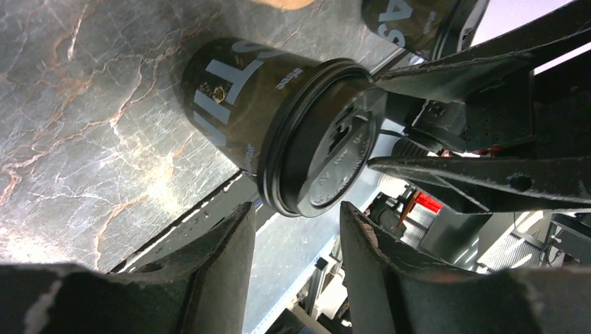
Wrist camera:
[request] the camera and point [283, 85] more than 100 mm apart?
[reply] yes
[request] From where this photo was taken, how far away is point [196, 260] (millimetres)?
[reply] That's 77 mm.
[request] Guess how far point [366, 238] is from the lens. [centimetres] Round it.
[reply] 9 cm.
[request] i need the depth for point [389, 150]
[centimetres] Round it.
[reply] Close to 78 cm.
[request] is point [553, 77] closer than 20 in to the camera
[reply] yes
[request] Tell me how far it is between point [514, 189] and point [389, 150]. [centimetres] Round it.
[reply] Somewhere around 64 cm.
